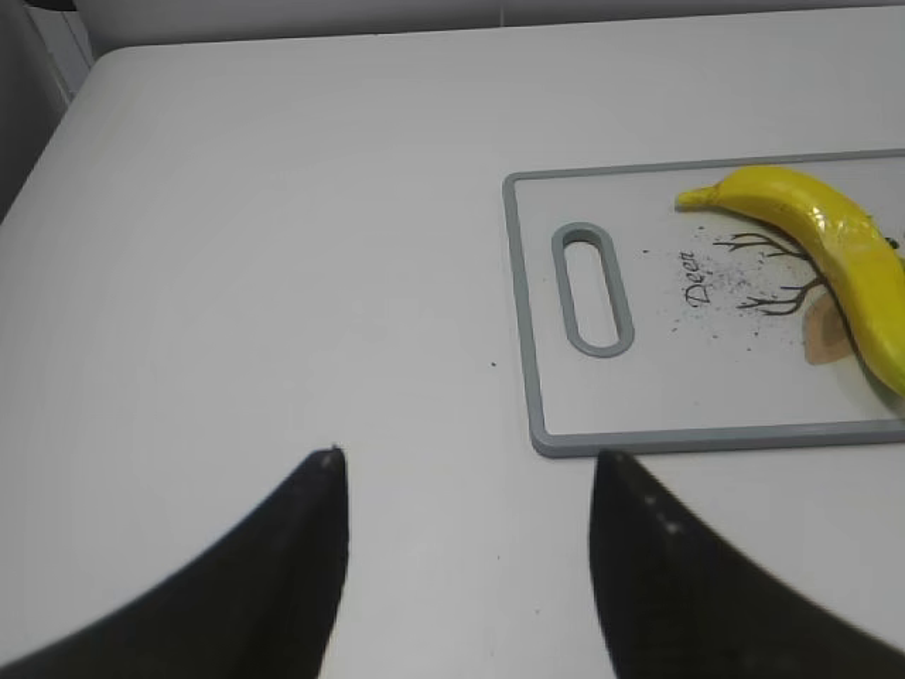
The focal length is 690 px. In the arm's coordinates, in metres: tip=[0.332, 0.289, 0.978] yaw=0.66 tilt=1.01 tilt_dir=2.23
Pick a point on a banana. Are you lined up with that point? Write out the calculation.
Banana: pixel (853, 255)
Spot straight below the gripper: below the image
Gap right in the image ≈ 0.225 m
Gap up in the image ≈ 0.230 m
Image right, in the arm's axes = (cos(yaw), sin(yaw)) = (cos(0.66), sin(0.66)) = (0.790, 0.613)
Image up, in the arm's axes = (-sin(yaw), cos(yaw)) = (-0.613, 0.790)
Move = gap right × image right + gap up × image up = 0.225 × (0.790, 0.613) + 0.230 × (-0.613, 0.790) = (0.037, 0.320) m
Goal = tip + move = (0.332, 0.289) + (0.037, 0.320) = (0.369, 0.609) m
Distance to move = √(0.037² + 0.320²) = 0.322 m
Lined up (within 0.02 m)? 0.322 ≥ 0.02, so no
